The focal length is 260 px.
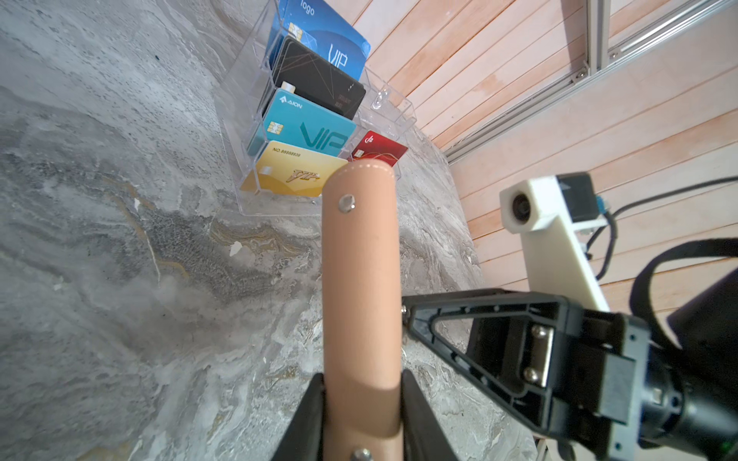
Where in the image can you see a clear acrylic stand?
(247, 160)

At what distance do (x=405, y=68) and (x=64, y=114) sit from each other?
0.559 metres

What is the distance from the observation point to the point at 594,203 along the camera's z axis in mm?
162

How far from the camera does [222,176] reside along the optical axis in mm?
206

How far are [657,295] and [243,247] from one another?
76.7 cm

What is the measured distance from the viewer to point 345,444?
0.073 m

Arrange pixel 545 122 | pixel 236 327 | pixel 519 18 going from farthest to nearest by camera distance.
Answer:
pixel 545 122 → pixel 519 18 → pixel 236 327

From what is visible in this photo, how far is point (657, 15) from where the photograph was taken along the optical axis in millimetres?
543

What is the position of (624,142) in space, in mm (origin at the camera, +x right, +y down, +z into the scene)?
(593, -202, 583)

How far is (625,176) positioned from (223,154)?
791 millimetres

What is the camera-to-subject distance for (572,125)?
2.123 feet

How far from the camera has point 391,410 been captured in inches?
2.95

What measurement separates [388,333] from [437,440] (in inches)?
1.05

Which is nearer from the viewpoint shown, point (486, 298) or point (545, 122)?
point (486, 298)

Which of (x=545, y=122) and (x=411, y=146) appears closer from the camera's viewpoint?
(x=411, y=146)

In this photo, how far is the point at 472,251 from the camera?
0.661 meters

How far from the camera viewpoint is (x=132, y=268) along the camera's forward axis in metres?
0.147

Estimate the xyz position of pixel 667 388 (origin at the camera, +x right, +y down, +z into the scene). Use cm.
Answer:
(17.4, 8.0, 14.6)
